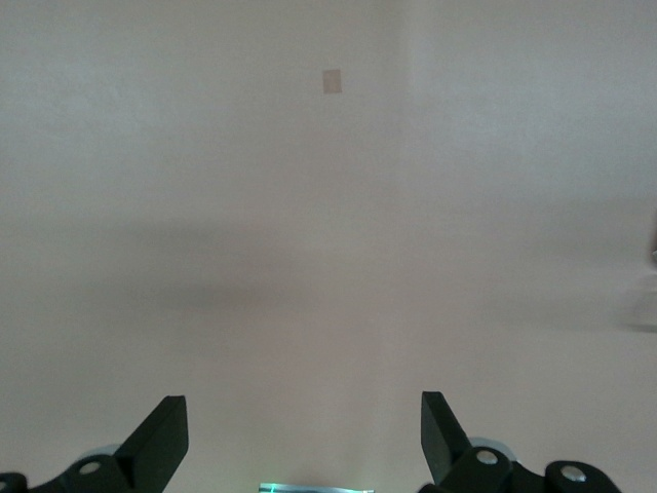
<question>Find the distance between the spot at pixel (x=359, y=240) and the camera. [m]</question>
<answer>0.572</answer>
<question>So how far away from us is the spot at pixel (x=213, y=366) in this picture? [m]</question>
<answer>0.621</answer>
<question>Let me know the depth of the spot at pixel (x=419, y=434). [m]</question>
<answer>0.636</answer>
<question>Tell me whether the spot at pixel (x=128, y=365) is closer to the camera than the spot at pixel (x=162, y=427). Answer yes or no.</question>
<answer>No</answer>
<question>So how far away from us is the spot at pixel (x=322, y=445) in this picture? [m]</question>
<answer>0.646</answer>
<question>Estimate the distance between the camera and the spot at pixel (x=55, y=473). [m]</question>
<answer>0.672</answer>
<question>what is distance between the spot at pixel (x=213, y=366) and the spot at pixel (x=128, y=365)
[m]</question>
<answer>0.135</answer>
